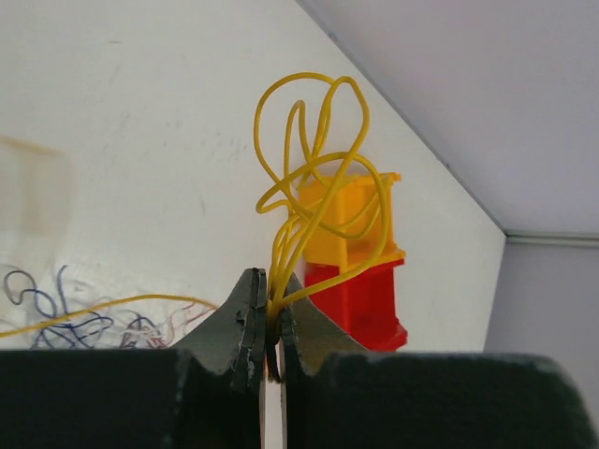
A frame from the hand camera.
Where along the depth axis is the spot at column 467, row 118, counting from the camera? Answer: 707 mm.
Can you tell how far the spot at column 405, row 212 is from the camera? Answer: 742 mm.
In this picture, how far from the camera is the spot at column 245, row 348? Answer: 77 mm.
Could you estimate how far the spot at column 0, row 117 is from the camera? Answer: 329 mm.
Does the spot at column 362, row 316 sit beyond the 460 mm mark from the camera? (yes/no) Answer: Yes.
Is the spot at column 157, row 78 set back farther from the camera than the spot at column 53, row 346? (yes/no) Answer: Yes.
